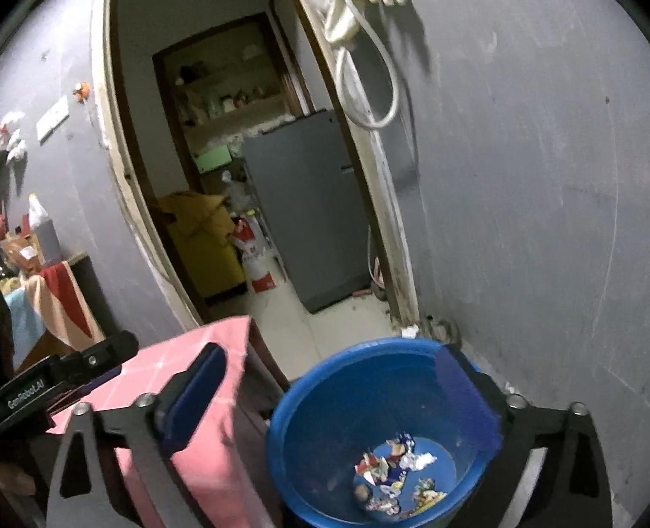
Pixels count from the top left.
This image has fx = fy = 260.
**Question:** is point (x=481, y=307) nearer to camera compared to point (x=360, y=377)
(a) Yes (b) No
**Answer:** b

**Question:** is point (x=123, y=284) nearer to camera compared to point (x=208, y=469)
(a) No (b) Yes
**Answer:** a

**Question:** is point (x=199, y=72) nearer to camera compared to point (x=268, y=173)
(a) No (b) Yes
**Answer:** a

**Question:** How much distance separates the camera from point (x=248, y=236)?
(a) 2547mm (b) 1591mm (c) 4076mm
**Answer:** b

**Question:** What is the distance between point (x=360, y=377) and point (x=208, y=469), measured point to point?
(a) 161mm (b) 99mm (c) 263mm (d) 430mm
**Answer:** c

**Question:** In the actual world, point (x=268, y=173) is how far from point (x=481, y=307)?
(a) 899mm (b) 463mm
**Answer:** a

